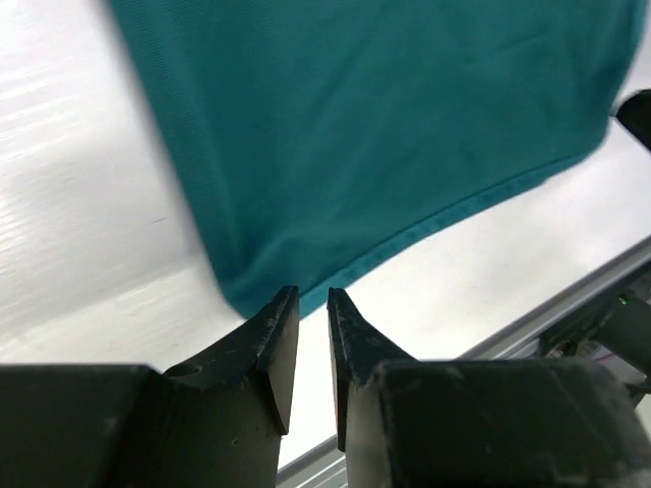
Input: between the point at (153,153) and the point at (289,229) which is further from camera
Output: The point at (289,229)
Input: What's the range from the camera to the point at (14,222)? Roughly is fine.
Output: ~121 millimeters
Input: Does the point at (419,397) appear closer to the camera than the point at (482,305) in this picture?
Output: Yes
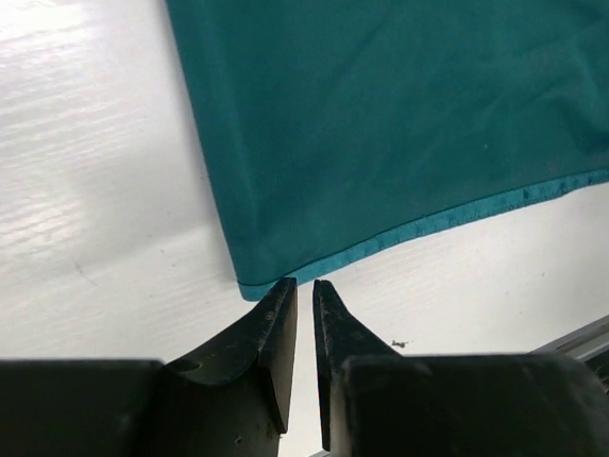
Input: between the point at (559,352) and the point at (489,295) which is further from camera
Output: The point at (559,352)
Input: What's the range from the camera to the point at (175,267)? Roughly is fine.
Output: ~185 millimeters
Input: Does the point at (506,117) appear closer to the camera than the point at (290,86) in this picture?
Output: No
